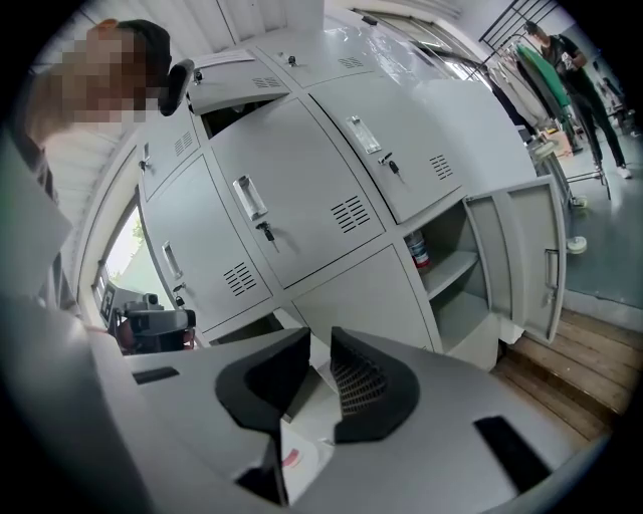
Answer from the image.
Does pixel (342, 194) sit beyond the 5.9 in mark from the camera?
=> Yep
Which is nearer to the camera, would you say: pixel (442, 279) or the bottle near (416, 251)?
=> Pixel (442, 279).
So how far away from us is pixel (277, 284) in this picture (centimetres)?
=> It's 32.8 cm away.
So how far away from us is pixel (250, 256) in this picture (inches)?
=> Around 12.7 in.
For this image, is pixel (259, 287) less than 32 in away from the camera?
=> Yep
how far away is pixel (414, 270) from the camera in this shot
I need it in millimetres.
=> Somewhere near 332 mm.
